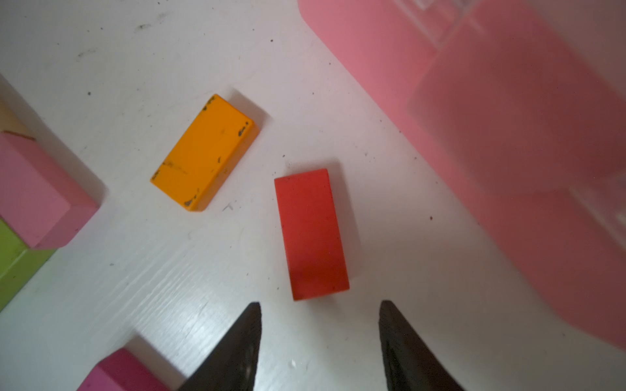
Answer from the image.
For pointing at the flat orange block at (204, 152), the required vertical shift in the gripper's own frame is up.
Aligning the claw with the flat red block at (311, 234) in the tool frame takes 0.4 centimetres left and 1.8 centimetres up.
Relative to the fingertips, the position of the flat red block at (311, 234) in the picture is higher.
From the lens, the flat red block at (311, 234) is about 11.5 centimetres away.
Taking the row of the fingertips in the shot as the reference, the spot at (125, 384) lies below it.
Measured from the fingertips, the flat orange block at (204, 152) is 9.9 centimetres away.
